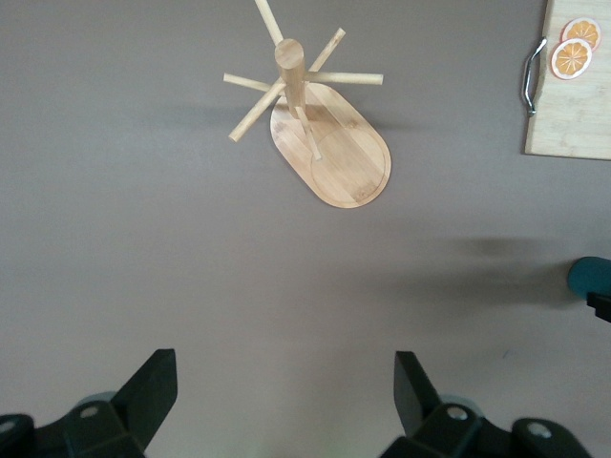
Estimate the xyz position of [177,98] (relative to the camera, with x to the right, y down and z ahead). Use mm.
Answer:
(-210, -215, 588)

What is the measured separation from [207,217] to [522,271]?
547 mm

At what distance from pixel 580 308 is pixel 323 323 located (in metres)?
0.456

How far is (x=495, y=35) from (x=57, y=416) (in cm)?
99.7

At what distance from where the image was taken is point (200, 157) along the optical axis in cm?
60.3

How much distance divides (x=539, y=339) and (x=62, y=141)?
0.883 meters

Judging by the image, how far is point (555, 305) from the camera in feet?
2.119

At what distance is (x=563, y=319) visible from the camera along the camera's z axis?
650 millimetres

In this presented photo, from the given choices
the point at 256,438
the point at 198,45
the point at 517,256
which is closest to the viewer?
the point at 198,45

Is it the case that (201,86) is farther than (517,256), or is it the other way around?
(517,256)

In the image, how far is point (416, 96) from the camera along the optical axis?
23.21 inches

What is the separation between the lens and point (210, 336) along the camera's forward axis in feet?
2.137

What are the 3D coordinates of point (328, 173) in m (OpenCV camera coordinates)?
(0.033, -0.097, 0.600)

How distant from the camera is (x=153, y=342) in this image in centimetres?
65.2

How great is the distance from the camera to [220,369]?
0.661 metres

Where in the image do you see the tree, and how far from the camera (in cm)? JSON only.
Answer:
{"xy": [335, 156], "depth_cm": 59.6}

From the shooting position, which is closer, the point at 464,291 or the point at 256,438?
the point at 464,291

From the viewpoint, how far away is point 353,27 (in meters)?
0.573
